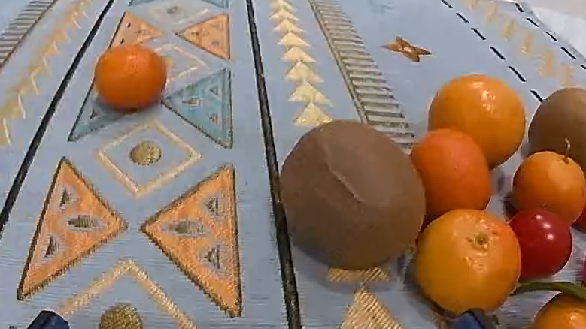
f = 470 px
Wider than 12 cm? I mean the brown kiwi seen at (351, 190).
[A] Yes
[B] No
B

